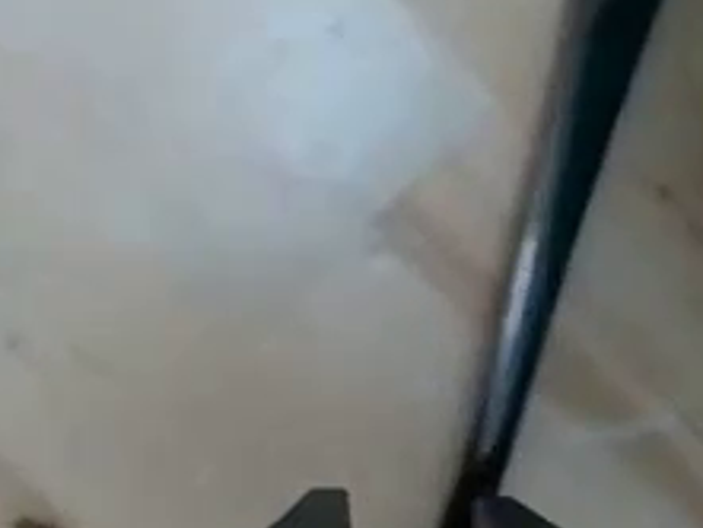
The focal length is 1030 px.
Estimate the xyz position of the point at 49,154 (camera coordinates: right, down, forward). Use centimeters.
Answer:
(-3.5, -1.2, 12.0)

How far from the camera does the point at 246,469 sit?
0.392 feet

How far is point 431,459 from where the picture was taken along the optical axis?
12.2cm

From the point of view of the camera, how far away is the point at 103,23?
121 mm

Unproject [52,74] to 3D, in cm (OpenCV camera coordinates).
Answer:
(-3.5, -2.2, 12.0)

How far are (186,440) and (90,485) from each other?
0.01 m

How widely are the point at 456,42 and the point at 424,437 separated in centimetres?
4.7

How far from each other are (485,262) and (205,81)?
0.04 meters

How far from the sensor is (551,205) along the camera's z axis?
0.409ft

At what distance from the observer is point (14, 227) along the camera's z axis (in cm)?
11.9

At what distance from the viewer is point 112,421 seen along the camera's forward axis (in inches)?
4.66

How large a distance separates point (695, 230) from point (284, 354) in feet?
0.17

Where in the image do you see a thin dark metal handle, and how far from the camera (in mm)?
(570, 138), 125 mm

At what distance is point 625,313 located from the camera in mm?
125

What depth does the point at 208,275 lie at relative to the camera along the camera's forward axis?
121 millimetres
